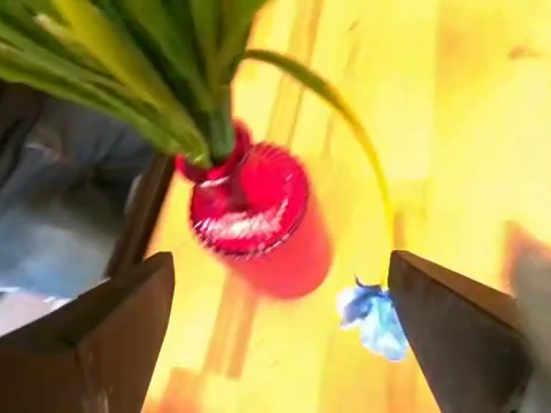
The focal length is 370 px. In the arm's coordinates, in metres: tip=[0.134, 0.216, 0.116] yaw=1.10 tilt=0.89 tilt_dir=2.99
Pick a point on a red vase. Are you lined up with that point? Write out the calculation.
Red vase: pixel (258, 218)
Going straight down, the gripper lands at: (348, 331)
Error right in the picture ≈ -0.018 m
Error up in the picture ≈ 0.031 m
Picture right, in the arm's axes = (cos(yaw), sin(yaw)) = (cos(1.10), sin(1.10)) = (0.454, 0.891)
Picture up, in the arm's axes = (-sin(yaw), cos(yaw)) = (-0.891, 0.454)
Move = error right * picture right + error up * picture up = -0.018 * (0.454, 0.891) + 0.031 * (-0.891, 0.454) = (-0.036, -0.002) m
New position = tip + move = (0.134, 0.216) + (-0.036, -0.002) = (0.098, 0.214) m
Distance to move = sqrt((-0.036)^2 + (-0.002)^2) = 0.036 m
Lined up (within 0.02 m)? 0.036 >= 0.02, so no
